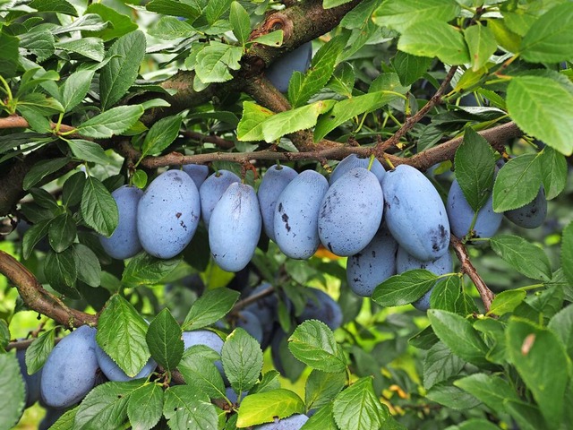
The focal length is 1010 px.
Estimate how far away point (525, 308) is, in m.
0.449
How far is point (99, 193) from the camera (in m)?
0.559
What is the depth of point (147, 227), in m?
0.569
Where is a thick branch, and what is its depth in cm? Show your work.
Location: (472, 272)
Endpoints: (451, 236), (491, 306)
Size in the image = sqrt((491 - 451)**2 + (306 - 236)**2) = 81 px
Actual size ~ 4.2 cm
Distance = focal length * actual size / size in the image = 1010 * 4.2 / 81 = 52.4 cm
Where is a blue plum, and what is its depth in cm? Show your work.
Location: (415, 213)
Endpoints: (396, 167), (435, 258)
Size in the image = sqrt((435 - 396)**2 + (258 - 167)**2) = 99 px
Actual size ~ 5.1 cm
Distance = focal length * actual size / size in the image = 1010 * 5.1 / 99 = 52.0 cm
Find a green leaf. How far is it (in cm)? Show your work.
Location: (474, 168)
Endpoints: (472, 128), (477, 210)
Size in the image = sqrt((477 - 472)**2 + (210 - 128)**2) = 82 px
Actual size ~ 4.2 cm
Distance = focal length * actual size / size in the image = 1010 * 4.2 / 82 = 51.7 cm
